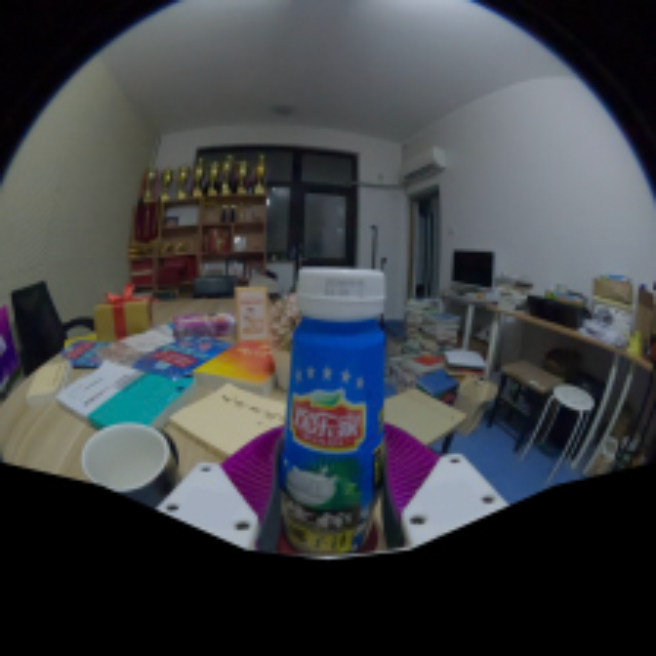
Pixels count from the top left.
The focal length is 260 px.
Question: Which is farther away in this picture, the point at (191, 203) or the cluttered table at (212, 429)?
Answer: point at (191, 203)

Question: Is the gap between the camera and the point at (464, 276) smaller than 4 ft?
Answer: No

Question: how far away is the blue-capped bottle at (335, 411) from the camera in this shot
Use feet. Digits only.
Answer: 0.3

Question: Depth estimate for the point at (484, 379), please. Use feet. Digits only.
Answer: 5.1

Question: For this image, determine the depth of the point at (519, 352). Use feet. Digits only.
Answer: 5.8

Question: Check which of the point at (361, 139) and the point at (215, 150) is farther from the camera.
Answer: point at (361, 139)

Question: Estimate the distance from the camera to the point at (481, 382). Use feet. Digits only.
Answer: 4.8

